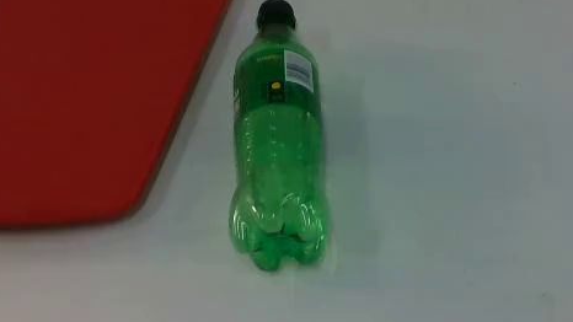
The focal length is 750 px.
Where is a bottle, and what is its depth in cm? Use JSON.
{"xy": [279, 218], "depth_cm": 46.4}
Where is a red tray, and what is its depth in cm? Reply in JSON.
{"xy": [98, 3], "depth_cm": 67.1}
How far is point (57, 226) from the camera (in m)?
0.508
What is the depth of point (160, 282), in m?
0.474
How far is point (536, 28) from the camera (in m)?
0.624
